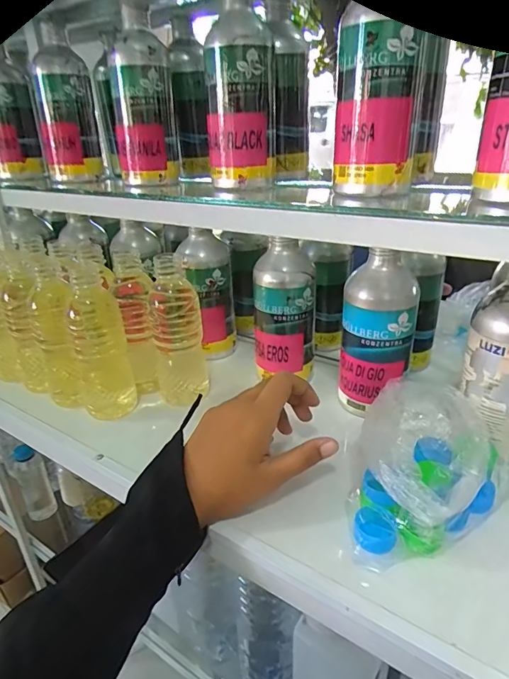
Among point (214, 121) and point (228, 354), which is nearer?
point (214, 121)

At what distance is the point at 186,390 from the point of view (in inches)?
20.35

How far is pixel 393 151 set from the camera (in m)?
0.38

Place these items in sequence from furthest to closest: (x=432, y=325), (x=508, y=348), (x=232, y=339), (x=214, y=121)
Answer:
1. (x=232, y=339)
2. (x=432, y=325)
3. (x=214, y=121)
4. (x=508, y=348)

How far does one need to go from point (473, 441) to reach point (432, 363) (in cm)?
22.4

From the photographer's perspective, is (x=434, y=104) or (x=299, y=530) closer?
(x=299, y=530)

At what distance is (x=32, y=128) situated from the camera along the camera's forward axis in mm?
646

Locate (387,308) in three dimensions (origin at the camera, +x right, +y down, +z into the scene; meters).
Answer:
(0.129, -0.030, 0.422)

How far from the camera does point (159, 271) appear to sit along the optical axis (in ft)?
1.47

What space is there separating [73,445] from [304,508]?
27.0cm

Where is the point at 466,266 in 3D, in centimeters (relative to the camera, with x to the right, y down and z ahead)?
(30.4, -10.4, 62.4)

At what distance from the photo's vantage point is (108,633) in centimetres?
31.1

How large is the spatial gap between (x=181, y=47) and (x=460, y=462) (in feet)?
1.83

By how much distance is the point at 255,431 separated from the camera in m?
0.34

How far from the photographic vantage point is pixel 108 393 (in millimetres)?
483

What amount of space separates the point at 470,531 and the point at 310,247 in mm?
363

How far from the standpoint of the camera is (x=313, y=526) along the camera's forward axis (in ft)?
1.15

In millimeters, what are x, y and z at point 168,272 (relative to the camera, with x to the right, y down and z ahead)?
(-91, -71, 460)

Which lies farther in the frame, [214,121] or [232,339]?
[232,339]

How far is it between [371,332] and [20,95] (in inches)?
23.84

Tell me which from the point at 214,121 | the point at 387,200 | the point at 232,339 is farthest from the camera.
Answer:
the point at 232,339

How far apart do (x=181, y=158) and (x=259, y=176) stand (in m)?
0.16

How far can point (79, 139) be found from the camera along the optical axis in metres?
0.58
